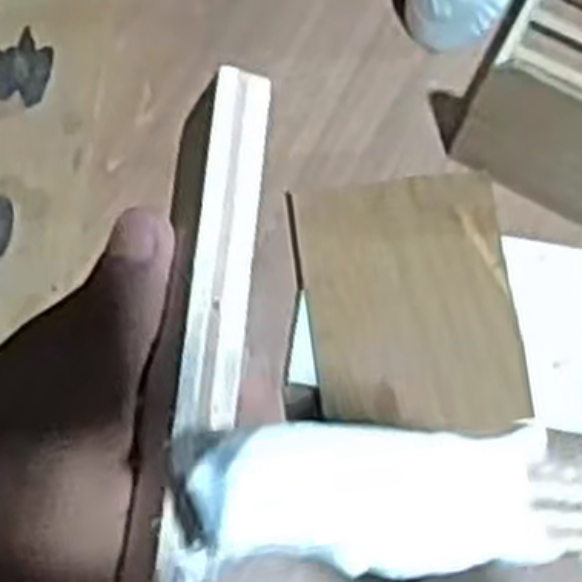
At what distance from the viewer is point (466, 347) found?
0.777 m

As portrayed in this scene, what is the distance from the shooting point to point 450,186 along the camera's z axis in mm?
804

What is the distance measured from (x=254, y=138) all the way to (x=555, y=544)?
0.351 ft

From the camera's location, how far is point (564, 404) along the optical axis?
76.9cm

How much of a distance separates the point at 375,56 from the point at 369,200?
0.115 metres

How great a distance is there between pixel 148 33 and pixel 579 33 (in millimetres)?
293

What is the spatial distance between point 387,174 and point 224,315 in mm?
574

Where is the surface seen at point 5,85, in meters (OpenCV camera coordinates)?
(-0.186, -0.134, 0.804)

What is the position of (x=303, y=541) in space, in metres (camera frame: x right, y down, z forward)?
(0.002, 0.046, 0.226)

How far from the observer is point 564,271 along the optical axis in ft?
2.616

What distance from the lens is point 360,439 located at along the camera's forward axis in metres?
0.232

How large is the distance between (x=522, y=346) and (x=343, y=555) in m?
0.567

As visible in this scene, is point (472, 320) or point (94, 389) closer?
point (94, 389)

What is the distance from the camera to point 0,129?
2.609 feet

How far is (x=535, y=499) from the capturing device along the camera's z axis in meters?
0.248

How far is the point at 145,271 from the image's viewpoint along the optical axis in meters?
0.273

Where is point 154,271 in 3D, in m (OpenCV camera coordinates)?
(-0.030, -0.004, 0.273)

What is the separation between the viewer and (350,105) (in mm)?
836

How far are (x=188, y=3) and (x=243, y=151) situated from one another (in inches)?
23.70

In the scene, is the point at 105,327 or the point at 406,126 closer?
the point at 105,327

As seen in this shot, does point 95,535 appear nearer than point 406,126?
Yes
